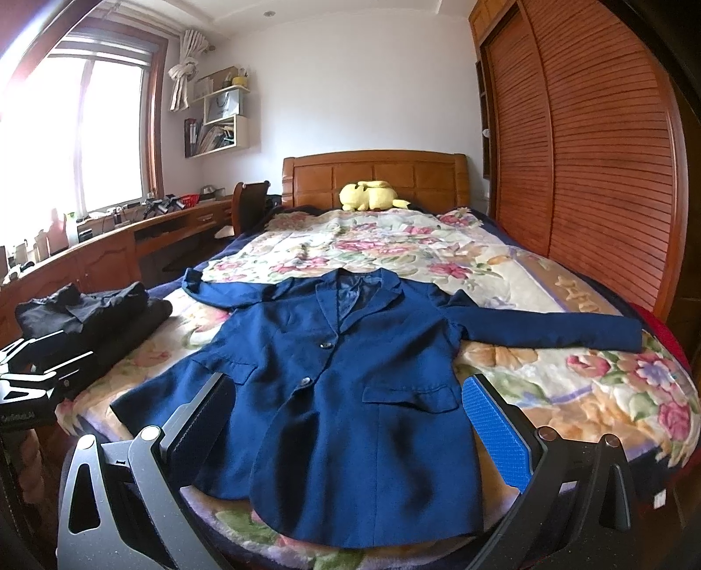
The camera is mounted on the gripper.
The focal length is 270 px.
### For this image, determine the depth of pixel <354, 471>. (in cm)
About 26.7 cm.

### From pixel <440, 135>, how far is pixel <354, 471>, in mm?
About 2037 mm.

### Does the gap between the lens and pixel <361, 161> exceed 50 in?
Yep.

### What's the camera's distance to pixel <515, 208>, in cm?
About 118.3 cm.

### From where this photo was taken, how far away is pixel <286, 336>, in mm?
About 538 mm.

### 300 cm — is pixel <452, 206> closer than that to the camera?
Yep.

